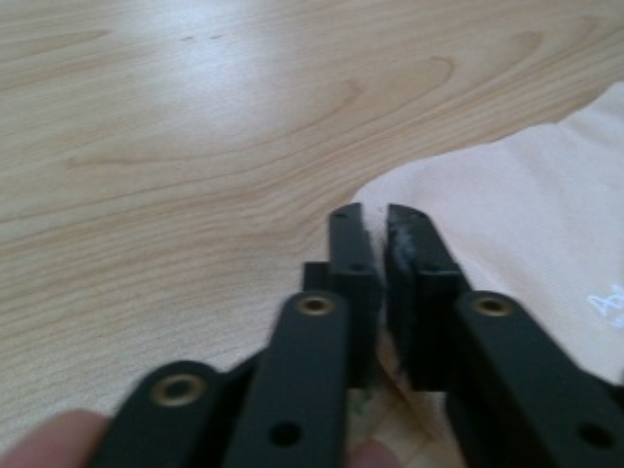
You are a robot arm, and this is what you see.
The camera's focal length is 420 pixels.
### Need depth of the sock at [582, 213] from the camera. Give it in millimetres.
approximately 111 millimetres

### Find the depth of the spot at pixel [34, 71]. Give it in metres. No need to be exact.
approximately 0.15 metres

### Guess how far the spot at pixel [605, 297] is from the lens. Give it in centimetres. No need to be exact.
approximately 10 centimetres

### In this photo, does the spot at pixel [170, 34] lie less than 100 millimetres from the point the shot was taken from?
no

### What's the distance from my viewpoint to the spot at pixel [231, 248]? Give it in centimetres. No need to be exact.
approximately 12 centimetres

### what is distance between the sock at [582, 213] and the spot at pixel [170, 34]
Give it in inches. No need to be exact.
approximately 6 inches

